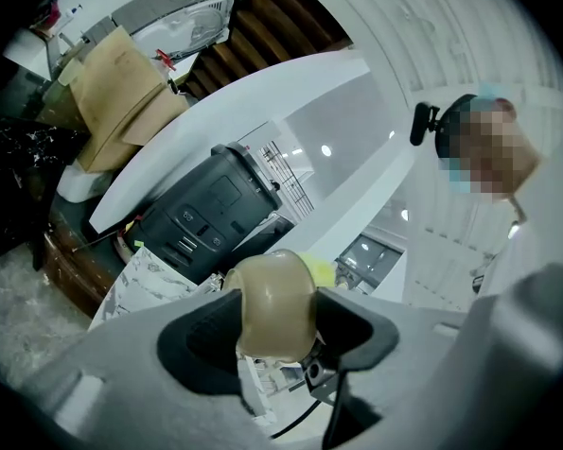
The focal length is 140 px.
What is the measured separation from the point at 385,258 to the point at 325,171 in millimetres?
4625

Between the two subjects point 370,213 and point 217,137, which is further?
point 217,137

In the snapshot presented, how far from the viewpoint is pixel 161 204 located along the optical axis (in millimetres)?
658

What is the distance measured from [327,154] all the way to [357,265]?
5050 millimetres

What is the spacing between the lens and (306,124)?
15.655 ft

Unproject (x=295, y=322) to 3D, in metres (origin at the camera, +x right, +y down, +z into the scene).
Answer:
(0.011, 0.074, 0.096)

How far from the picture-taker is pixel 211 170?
700 millimetres

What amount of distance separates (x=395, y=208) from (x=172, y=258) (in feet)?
21.339

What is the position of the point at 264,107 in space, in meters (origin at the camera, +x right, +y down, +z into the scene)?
(-0.143, -0.990, 0.988)

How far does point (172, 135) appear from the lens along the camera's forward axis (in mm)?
484

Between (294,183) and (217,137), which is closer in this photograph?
(217,137)

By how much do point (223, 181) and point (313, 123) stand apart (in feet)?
18.072

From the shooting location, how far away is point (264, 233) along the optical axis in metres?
1.264

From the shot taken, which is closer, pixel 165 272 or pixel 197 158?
pixel 165 272

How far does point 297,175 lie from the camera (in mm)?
5837

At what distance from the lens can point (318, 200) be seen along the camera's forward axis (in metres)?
6.388

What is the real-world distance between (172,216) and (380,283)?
628.2cm

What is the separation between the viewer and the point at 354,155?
4.599 metres

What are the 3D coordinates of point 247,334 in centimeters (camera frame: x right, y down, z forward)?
(-2.7, 8.7, 9.6)

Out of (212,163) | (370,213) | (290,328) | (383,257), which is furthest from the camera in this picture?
(383,257)

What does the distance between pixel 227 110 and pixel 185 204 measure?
0.549 metres

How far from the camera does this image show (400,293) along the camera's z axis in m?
3.820

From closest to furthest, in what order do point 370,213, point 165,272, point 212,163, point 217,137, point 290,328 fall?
point 290,328
point 165,272
point 212,163
point 370,213
point 217,137
